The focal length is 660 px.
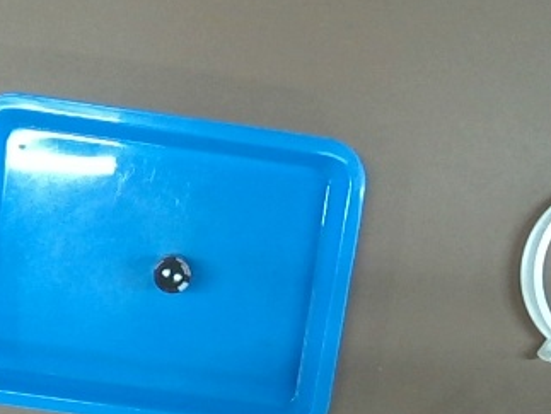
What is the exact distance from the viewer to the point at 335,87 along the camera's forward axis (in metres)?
0.604

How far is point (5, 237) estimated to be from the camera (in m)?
0.561

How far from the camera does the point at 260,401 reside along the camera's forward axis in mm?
593

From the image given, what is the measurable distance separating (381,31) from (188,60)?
0.171 metres

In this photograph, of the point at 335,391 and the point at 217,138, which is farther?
the point at 335,391

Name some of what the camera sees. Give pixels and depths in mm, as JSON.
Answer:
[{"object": "tray", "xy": [58, 316], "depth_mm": 569}]

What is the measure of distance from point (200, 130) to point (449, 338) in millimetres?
297

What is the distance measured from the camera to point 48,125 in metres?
0.559

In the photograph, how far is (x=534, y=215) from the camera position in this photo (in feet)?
2.072

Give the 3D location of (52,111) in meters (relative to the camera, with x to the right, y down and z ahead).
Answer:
(-0.185, -0.079, 0.540)

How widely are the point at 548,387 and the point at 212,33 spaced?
1.474 ft

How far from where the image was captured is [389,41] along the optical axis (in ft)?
2.005

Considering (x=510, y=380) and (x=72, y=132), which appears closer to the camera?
(x=72, y=132)

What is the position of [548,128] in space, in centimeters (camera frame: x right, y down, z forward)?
(24.2, -6.8, 63.2)

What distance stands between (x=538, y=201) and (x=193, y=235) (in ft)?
1.031

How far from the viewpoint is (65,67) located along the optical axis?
57.0cm

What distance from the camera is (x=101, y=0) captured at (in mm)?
575
